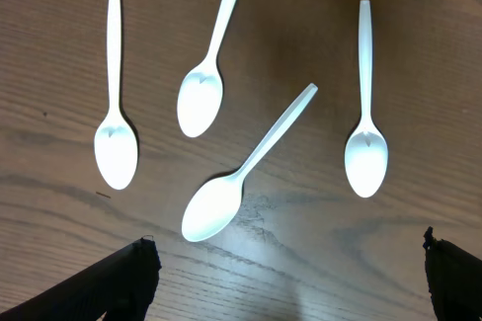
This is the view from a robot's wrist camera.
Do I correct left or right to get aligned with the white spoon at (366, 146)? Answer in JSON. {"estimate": "right"}
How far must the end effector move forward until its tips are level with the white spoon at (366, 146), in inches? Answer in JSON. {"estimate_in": 7.1}
